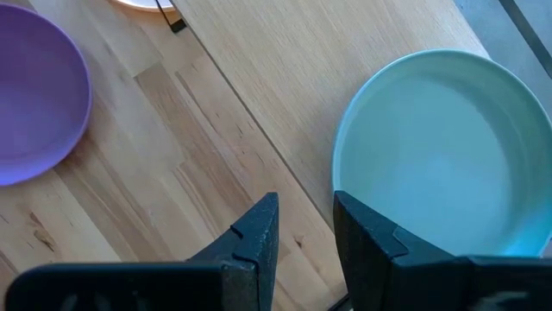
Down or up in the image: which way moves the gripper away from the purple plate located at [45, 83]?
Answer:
down
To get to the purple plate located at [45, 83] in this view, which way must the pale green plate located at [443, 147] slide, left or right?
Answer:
left
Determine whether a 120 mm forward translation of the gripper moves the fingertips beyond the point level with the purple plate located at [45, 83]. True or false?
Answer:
false
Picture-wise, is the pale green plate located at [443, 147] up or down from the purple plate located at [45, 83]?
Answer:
down
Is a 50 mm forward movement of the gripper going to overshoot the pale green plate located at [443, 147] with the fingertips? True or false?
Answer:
false
